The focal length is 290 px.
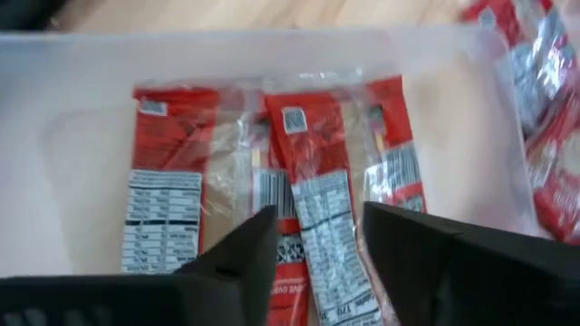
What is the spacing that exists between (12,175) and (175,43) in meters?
0.107

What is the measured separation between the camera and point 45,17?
15.0 centimetres

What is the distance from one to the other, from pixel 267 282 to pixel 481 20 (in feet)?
1.031

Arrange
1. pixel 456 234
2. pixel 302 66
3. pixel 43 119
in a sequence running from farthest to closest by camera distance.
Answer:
pixel 302 66, pixel 43 119, pixel 456 234

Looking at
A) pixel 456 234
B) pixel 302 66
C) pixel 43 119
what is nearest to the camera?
pixel 456 234

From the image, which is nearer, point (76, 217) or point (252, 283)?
point (252, 283)

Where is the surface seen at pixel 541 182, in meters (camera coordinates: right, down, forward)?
(0.237, 0.015, 0.276)

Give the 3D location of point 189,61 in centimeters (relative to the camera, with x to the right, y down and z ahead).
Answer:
(-6.2, -6.3, 17.6)

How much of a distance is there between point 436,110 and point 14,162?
277mm

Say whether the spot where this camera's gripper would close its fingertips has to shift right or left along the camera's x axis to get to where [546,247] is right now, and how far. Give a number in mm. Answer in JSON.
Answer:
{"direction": "right", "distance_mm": 35}

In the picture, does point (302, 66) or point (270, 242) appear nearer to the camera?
point (270, 242)

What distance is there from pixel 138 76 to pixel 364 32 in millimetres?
163

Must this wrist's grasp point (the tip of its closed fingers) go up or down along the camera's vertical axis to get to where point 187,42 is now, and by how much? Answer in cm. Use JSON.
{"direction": "up", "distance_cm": 9.4}

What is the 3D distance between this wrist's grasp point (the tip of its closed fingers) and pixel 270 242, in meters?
0.031

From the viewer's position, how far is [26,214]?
140mm

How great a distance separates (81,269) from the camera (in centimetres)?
14.5

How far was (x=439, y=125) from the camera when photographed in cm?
24.2

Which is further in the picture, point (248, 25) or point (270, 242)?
point (248, 25)

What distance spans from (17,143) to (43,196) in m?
0.028

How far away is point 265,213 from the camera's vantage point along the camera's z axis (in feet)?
0.314

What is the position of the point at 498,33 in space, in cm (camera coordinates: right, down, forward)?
(19.7, -12.8, 27.7)

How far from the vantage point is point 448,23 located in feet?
0.844

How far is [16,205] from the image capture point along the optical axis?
139 millimetres

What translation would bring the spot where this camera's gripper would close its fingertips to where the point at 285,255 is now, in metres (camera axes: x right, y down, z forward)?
(-0.015, 0.032, 0.058)

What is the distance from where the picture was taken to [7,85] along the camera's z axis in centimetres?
14.3

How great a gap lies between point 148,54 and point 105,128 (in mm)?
49

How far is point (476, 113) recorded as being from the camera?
0.259m
